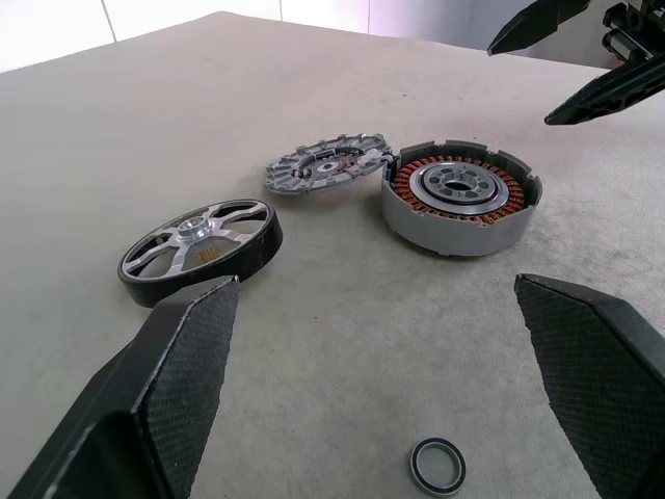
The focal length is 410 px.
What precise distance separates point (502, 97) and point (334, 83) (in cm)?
17.7

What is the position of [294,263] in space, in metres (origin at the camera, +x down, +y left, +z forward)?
(0.006, 0.021, 0.228)

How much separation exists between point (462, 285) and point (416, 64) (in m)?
0.379

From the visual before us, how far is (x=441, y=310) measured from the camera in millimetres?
201

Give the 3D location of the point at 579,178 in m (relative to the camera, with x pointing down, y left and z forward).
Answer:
(-0.053, -0.177, 0.291)

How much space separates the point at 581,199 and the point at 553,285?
222mm

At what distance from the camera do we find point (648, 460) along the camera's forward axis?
61 millimetres

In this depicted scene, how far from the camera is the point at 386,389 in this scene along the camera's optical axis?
16.9 centimetres

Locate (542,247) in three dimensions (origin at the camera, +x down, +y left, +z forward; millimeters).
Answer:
(-3, -121, 235)

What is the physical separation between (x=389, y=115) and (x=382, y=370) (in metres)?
0.274

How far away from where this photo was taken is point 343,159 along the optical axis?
0.292 meters

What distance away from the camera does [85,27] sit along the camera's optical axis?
63.9 centimetres

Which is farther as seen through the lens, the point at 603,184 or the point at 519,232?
the point at 603,184

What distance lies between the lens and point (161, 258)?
224mm

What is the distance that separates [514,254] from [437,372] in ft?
0.314

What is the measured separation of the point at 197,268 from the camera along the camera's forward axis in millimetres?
182

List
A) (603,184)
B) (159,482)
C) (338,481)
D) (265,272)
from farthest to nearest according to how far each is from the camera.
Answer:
(603,184) → (265,272) → (338,481) → (159,482)

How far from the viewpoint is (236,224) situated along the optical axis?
240 mm

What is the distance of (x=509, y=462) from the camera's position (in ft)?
0.479

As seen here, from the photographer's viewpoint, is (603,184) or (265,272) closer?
(265,272)

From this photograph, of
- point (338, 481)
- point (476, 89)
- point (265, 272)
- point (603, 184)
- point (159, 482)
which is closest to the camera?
point (159, 482)

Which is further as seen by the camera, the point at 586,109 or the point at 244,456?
the point at 586,109

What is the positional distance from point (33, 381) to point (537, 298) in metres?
0.203
